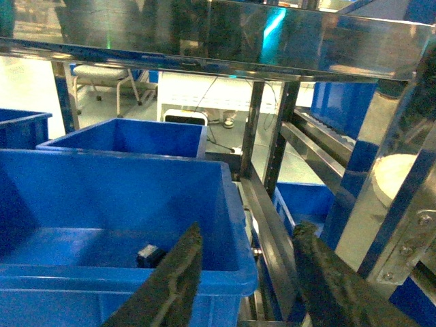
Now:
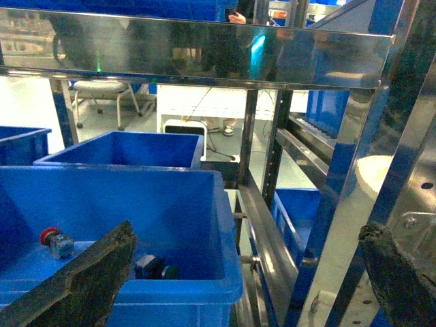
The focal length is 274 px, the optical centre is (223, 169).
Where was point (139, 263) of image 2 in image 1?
[142, 254]
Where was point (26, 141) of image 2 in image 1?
[27, 125]
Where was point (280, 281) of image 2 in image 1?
[283, 275]
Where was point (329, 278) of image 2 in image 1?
hidden
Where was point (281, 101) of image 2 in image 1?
[287, 94]
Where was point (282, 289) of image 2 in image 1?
[285, 283]
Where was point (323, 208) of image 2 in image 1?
[339, 202]
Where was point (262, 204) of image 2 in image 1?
[265, 197]
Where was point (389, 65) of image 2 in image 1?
[426, 56]
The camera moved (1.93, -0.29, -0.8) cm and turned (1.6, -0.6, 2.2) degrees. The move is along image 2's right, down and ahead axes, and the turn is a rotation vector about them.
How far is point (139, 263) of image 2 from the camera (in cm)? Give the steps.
Same point in image 1: (142, 254)
Lens distortion: small
Without the rotation = (142, 254) rotated by (-1.6, 0.6, -2.2) degrees = (148, 265)
Shift in x = 148 − 139 = 9 px, too small to triangulate
Depth ≈ 48.1 cm
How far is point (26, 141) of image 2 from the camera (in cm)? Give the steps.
Same point in image 1: (27, 125)
Lens distortion: small
Without the rotation = (27, 125) rotated by (-1.6, 0.6, -2.2) degrees = (31, 141)
Shift in x = 31 − 26 = 5 px, too small to triangulate
Depth ≈ 91.5 cm
